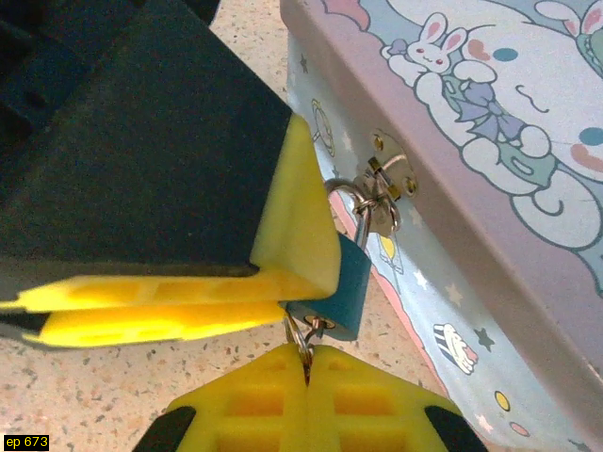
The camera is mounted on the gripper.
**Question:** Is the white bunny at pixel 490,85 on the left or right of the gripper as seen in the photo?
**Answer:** right

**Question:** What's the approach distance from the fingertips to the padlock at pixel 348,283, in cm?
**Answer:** 0.8

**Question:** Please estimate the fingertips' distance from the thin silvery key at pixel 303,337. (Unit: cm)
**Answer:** 0.8

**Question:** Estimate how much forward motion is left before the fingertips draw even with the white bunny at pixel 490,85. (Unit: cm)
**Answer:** 3.8

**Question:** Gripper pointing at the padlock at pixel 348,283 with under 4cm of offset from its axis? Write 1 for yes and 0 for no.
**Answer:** 1

